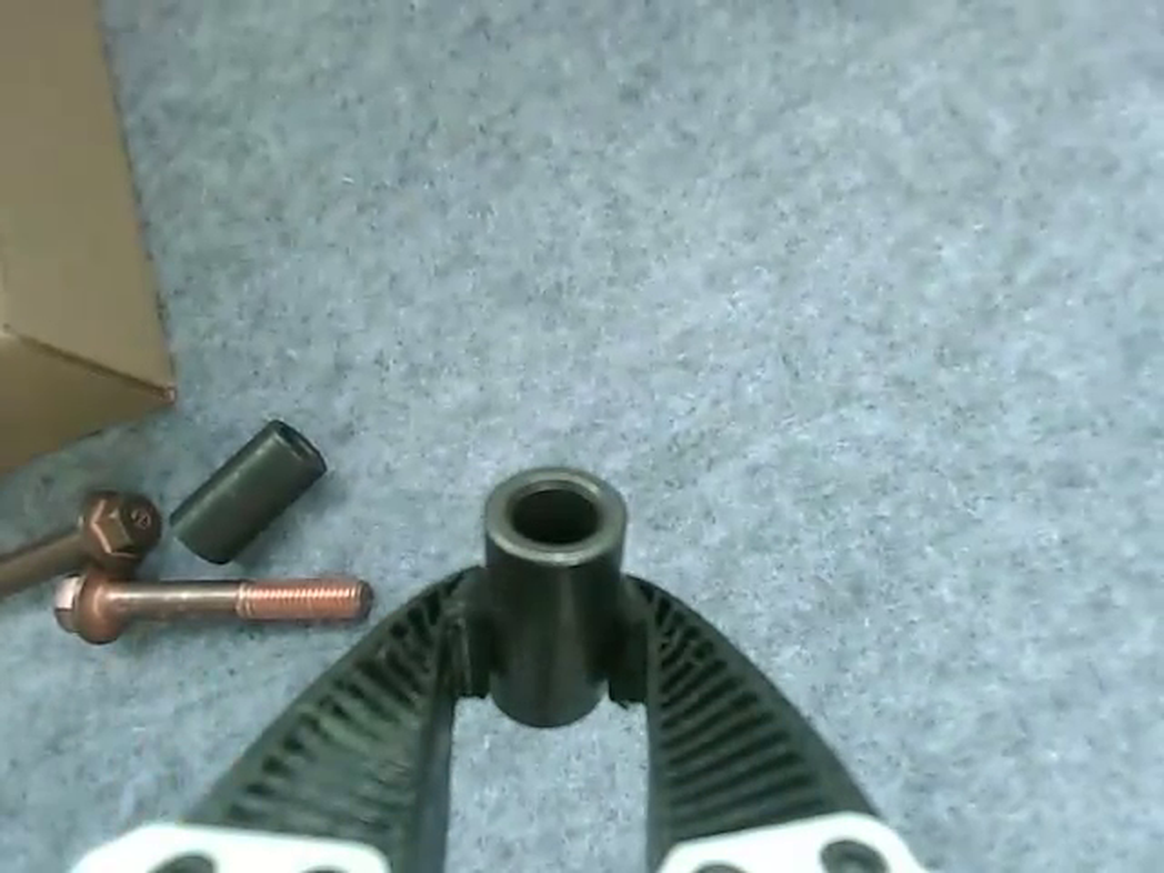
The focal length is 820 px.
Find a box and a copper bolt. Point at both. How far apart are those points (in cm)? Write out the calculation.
Box: pixel (82, 341), depth ≈ 19.1 cm
Copper bolt: pixel (99, 604), depth ≈ 19.9 cm
Gap in the image plane ≈ 6.3 cm
Depth gap = 19.9 − 19.1 = 0.8 cm
Total distance = √(gap in the image plane² + depth gap²) = √(6.3² + 0.8²) = 6.4 cm
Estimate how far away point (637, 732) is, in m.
0.183
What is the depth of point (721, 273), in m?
0.203
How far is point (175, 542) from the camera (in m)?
0.212
